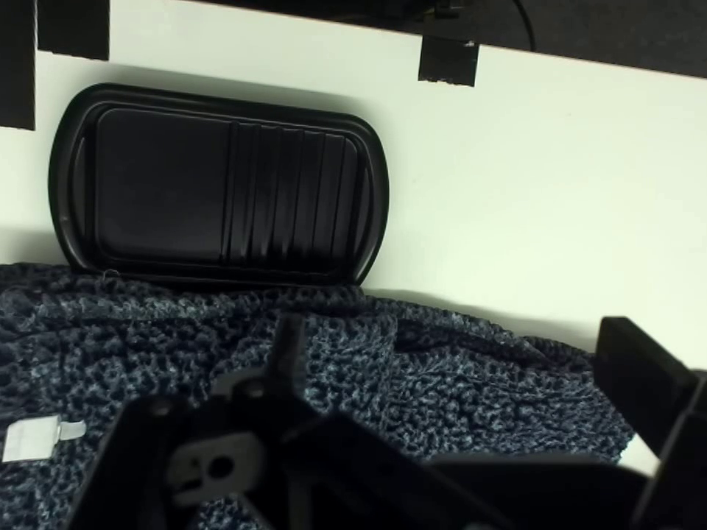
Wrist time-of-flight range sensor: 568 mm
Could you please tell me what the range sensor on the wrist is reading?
568 mm
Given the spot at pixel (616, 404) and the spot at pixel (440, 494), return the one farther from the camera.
spot at pixel (616, 404)
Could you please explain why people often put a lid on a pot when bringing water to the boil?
A lid keeps heat and steam in, so the water boils sooner.
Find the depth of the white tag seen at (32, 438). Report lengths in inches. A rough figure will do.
15
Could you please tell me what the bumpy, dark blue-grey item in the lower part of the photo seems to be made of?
It seems to be made of a soft, textured fabric.
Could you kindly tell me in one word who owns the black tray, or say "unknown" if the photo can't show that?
Unknown
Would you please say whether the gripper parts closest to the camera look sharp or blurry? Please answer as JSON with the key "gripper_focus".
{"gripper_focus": "blurry"}
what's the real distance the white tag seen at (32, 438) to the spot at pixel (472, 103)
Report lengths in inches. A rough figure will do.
17
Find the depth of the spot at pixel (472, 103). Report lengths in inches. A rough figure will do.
18
